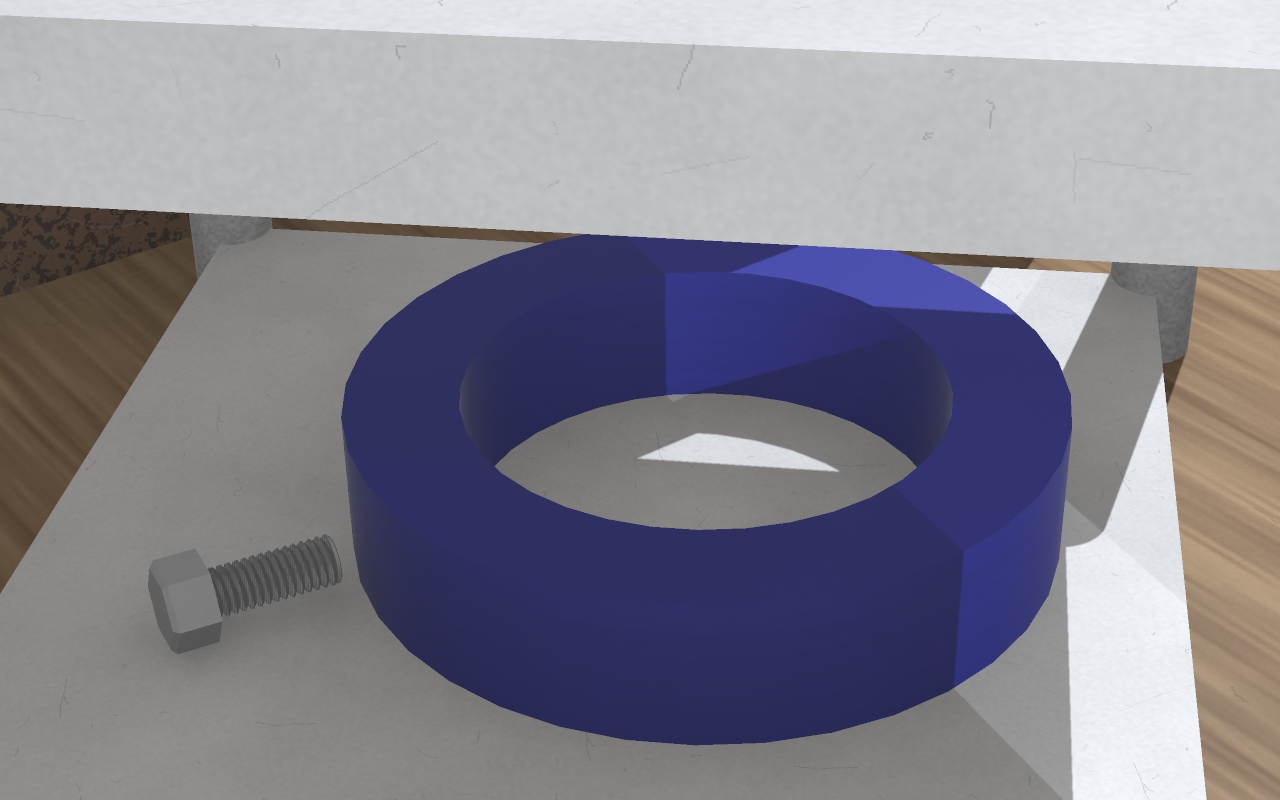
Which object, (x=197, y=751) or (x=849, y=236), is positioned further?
(x=197, y=751)

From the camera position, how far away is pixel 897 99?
0.15 m

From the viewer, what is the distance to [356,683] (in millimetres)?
334

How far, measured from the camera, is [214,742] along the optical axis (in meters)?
0.32

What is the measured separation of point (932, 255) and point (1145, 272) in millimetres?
58

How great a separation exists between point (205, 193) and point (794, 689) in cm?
17.1

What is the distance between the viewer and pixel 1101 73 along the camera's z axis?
151mm

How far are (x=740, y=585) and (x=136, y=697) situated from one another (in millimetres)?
90

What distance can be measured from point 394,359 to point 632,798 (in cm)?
8.9

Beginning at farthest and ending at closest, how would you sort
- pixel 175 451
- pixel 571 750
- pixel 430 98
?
1. pixel 175 451
2. pixel 571 750
3. pixel 430 98

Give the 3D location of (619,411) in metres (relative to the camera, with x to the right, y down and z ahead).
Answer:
(-0.004, 0.002, 0.397)

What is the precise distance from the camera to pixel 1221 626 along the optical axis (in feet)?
1.20

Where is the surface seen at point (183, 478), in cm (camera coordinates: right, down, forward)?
(-7.5, 1.3, 38.1)

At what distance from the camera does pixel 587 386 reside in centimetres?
39.4

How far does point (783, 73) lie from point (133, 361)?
308 millimetres

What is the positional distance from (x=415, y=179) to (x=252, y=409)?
9.58 inches

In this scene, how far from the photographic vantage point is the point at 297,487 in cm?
37.8

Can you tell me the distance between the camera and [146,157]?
0.537ft

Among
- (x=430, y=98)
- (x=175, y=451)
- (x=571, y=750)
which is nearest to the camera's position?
(x=430, y=98)

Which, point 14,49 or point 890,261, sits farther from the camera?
point 890,261

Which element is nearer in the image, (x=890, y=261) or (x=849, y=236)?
(x=849, y=236)

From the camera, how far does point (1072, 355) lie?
1.348 ft

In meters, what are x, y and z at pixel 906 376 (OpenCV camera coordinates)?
(0.043, -0.004, 0.377)
